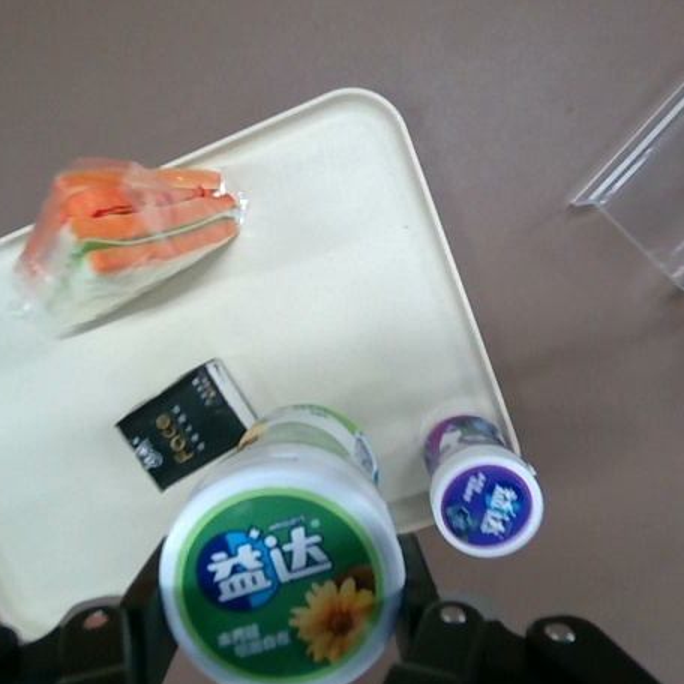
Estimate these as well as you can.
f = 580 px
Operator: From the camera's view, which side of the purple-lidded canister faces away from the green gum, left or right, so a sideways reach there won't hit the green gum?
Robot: Right.
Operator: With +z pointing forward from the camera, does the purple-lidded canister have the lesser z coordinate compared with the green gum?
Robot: No.
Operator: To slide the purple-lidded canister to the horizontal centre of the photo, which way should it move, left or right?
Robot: Left.
